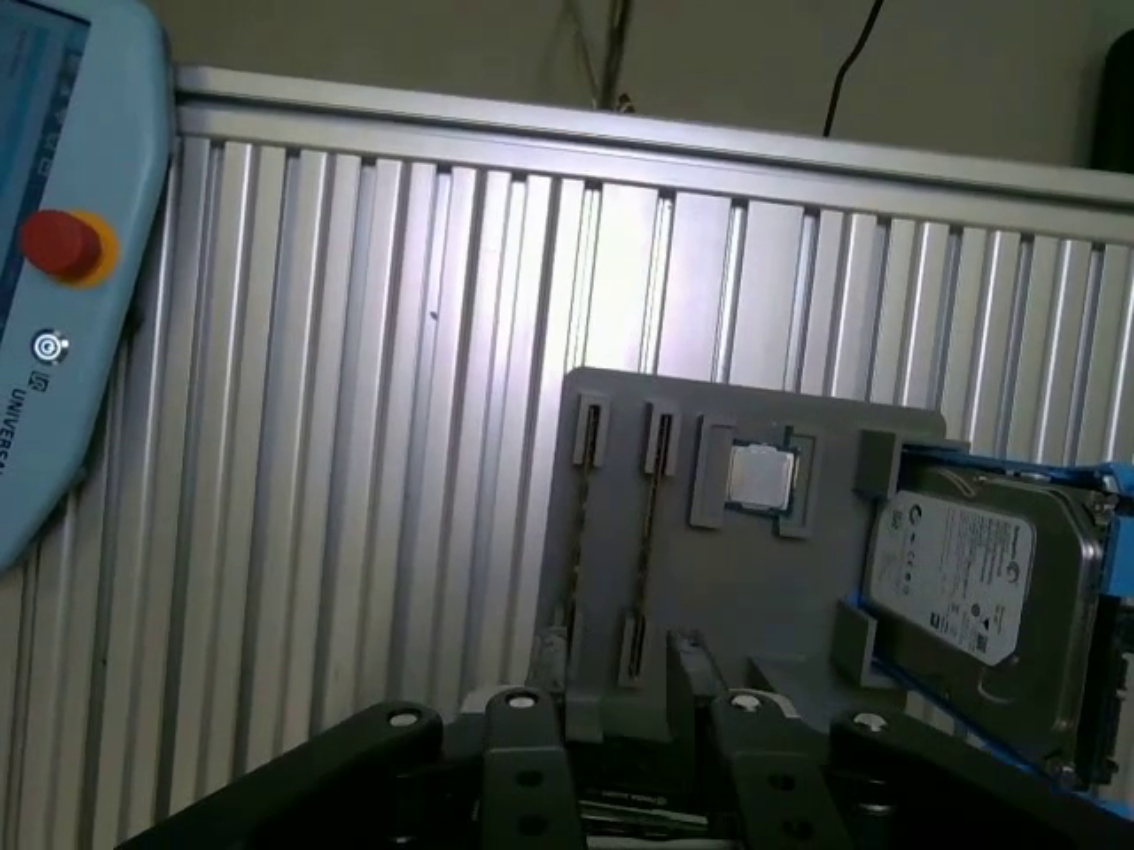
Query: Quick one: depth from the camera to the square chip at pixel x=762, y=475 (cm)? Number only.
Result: 36.4
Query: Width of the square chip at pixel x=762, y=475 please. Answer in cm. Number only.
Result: 3.3
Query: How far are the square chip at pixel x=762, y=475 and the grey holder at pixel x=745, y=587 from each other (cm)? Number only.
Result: 6.2
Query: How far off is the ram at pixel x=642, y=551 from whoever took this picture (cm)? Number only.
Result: 36.9
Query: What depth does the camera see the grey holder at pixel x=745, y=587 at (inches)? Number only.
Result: 14.8
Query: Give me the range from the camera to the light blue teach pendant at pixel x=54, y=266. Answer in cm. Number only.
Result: 31.7
